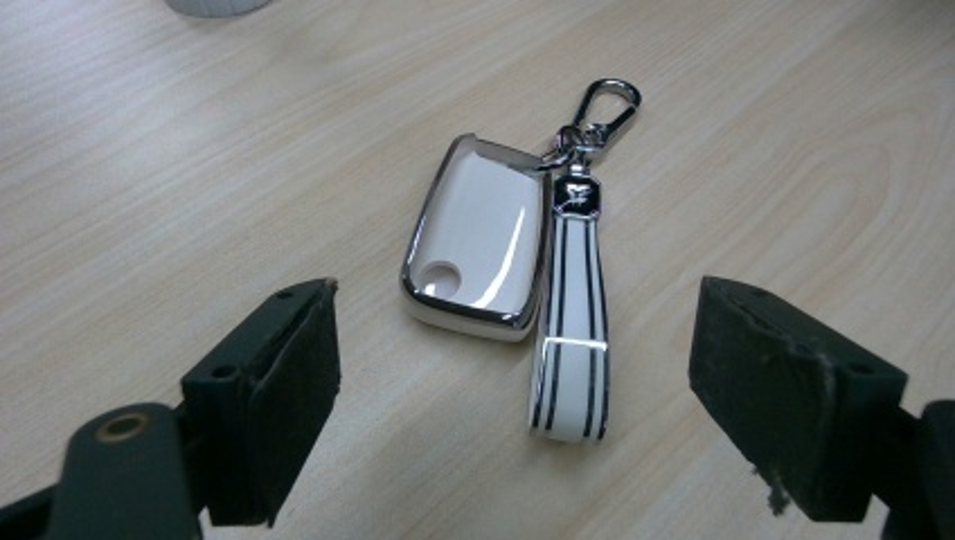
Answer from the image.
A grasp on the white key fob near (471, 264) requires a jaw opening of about 4 cm.
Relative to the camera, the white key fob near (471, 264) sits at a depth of 15 cm.
